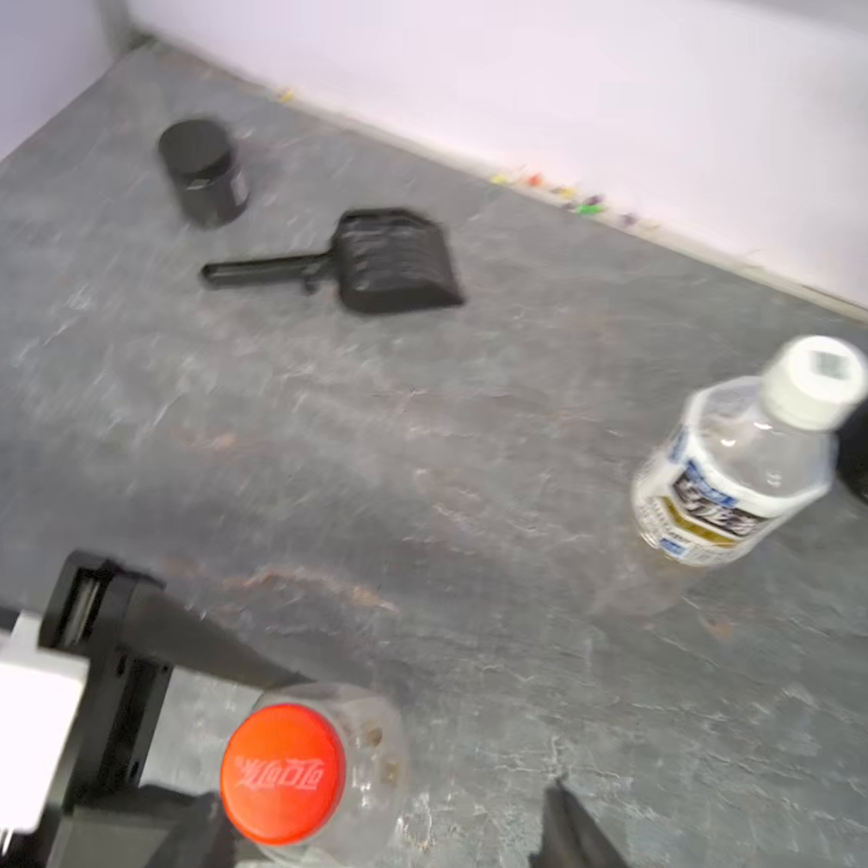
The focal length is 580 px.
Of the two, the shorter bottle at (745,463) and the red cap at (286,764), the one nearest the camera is the red cap.
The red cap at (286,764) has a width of three centimetres.
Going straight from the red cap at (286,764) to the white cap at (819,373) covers twenty-three centimetres.
